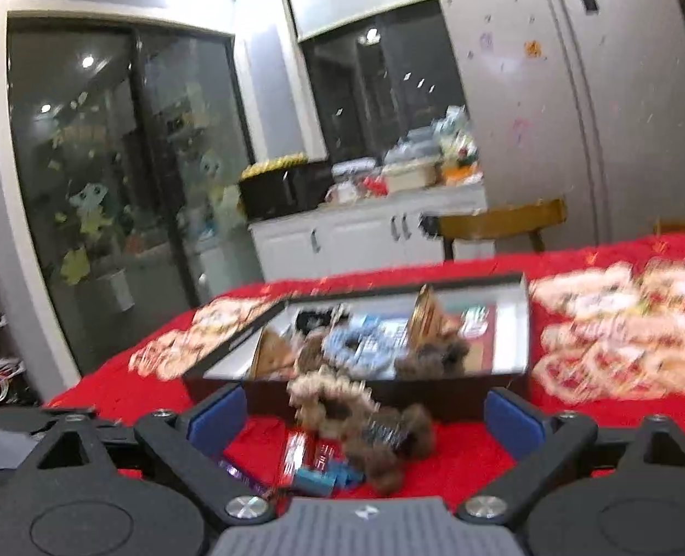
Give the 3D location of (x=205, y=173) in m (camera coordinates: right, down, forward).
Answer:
(-0.797, -0.607, 2.230)

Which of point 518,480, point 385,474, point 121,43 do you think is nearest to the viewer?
point 518,480

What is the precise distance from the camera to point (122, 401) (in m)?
0.443

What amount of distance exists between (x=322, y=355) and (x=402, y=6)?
2.342 metres

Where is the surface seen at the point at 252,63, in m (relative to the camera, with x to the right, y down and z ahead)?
(-0.618, -1.436, 2.435)

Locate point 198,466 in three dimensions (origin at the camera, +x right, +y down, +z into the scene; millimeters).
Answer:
(-27, 35, 67)

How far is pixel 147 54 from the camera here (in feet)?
5.954

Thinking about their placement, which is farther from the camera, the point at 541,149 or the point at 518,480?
the point at 541,149

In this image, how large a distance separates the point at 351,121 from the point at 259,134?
61.3 cm

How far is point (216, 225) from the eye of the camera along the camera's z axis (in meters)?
2.308

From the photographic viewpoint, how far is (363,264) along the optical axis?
2.084 metres

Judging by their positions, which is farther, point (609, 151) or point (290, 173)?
point (290, 173)

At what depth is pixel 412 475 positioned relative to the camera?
0.760 ft

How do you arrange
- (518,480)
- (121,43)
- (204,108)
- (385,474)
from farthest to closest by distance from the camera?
(204,108)
(121,43)
(385,474)
(518,480)

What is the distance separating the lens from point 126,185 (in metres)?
1.756

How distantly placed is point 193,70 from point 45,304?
64.30 inches

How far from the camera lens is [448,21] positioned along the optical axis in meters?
1.239

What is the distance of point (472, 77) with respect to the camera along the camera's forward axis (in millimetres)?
1278

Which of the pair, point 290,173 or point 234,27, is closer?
point 290,173

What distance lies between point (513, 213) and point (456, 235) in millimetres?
190

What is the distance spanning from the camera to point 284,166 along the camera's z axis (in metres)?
2.142

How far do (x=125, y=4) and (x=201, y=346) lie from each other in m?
2.046

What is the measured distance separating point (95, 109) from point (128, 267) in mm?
787
